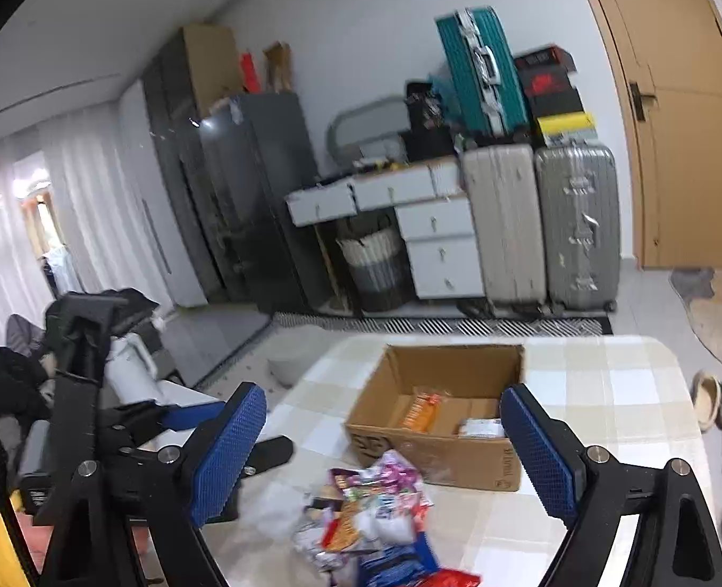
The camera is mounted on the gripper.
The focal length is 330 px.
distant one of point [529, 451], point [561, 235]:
point [561, 235]
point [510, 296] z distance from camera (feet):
4.6
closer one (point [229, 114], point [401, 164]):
point [401, 164]
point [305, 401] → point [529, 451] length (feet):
1.7
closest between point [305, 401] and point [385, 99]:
point [305, 401]
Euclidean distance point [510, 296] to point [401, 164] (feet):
2.7
